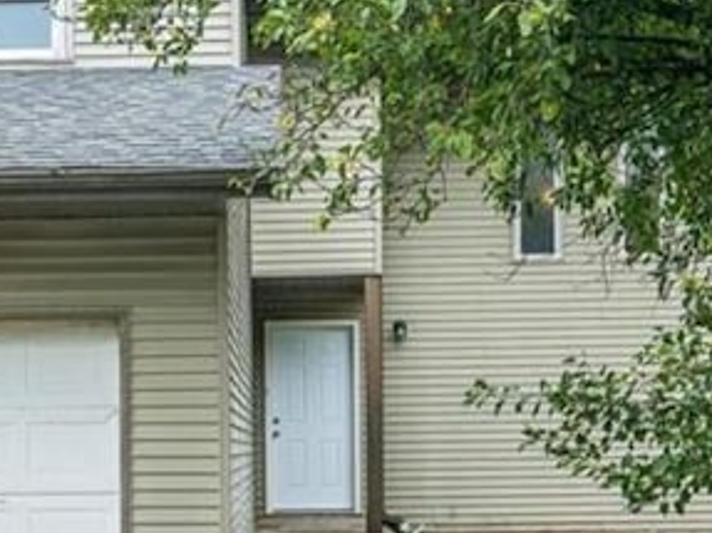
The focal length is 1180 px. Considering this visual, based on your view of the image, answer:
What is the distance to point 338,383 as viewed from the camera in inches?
487

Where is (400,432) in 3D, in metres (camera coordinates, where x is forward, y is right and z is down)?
(12.70, 0.48, 1.79)

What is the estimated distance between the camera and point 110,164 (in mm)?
6106

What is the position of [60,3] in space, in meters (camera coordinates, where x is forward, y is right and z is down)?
(8.87, -2.21, -1.96)

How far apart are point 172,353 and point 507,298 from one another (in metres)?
6.72

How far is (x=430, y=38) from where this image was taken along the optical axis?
4460mm

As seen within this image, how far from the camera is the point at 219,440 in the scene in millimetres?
6680

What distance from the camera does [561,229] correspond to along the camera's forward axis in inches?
513

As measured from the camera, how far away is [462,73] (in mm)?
4820

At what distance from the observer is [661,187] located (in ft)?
19.3

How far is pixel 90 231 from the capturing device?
6.69 meters

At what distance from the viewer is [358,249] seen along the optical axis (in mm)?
11049

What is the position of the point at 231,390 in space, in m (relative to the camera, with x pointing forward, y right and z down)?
(7.49, -0.79, 0.79)

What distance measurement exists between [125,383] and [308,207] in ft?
14.9

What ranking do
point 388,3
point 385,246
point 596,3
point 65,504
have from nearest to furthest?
point 388,3, point 596,3, point 65,504, point 385,246

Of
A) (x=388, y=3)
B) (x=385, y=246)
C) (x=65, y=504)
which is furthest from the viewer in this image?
(x=385, y=246)

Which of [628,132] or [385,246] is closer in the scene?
[628,132]

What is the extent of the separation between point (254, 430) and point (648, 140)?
7034 millimetres

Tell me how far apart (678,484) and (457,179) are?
823 centimetres

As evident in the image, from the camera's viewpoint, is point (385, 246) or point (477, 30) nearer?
point (477, 30)

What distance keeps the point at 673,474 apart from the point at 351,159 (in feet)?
6.06

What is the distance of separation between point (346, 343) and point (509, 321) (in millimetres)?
1820

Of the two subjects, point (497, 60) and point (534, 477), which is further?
point (534, 477)
